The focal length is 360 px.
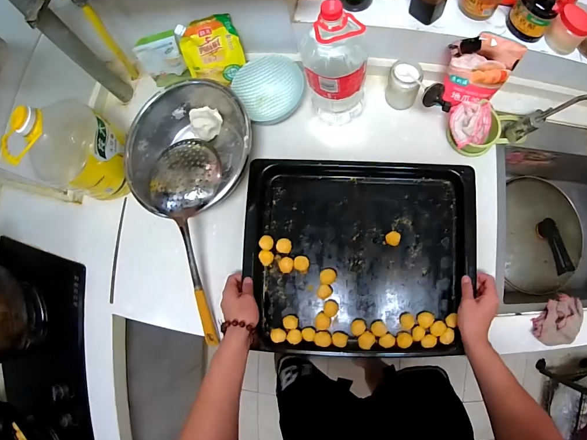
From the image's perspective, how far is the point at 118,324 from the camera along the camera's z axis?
0.779m

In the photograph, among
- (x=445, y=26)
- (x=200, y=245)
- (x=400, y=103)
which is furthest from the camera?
(x=200, y=245)

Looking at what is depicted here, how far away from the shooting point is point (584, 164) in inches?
27.66

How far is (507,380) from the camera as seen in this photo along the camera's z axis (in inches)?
16.85

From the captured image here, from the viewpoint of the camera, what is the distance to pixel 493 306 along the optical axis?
539 millimetres

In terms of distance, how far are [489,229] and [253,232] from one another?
46.2cm

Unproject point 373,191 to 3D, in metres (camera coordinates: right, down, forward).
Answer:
(0.153, -0.054, 0.668)

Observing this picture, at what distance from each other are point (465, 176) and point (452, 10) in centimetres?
33.9

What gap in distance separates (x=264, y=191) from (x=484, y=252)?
0.445 m

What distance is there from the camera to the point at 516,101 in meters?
0.657

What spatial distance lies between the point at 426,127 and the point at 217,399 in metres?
0.635

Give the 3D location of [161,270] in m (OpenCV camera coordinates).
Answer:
(-0.299, 0.115, 0.756)

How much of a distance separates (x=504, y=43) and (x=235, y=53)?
1.725ft

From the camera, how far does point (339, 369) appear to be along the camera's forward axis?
139.0cm

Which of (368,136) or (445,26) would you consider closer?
(445,26)

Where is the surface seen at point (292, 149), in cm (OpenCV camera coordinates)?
(-0.4, -13.9, 70.8)

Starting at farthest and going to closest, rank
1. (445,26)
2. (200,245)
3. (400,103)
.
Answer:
1. (200,245)
2. (400,103)
3. (445,26)

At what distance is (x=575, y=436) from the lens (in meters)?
0.854

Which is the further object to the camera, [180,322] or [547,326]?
[180,322]

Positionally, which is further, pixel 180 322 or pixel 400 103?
pixel 180 322

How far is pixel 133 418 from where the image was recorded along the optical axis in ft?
2.689

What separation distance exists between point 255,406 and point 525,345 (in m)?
1.260

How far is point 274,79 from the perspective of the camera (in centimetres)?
71.0
